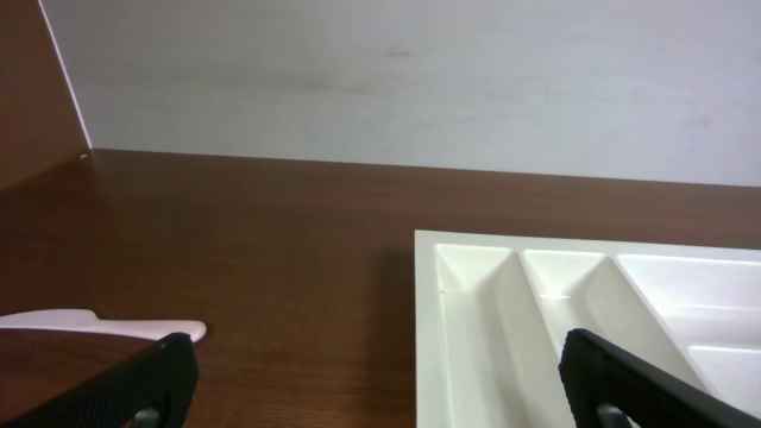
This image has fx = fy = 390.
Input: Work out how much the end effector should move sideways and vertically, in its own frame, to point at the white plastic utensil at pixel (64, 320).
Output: left: 0.266 meters, then down: 0.148 meters
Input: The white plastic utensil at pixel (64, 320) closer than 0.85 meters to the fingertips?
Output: yes
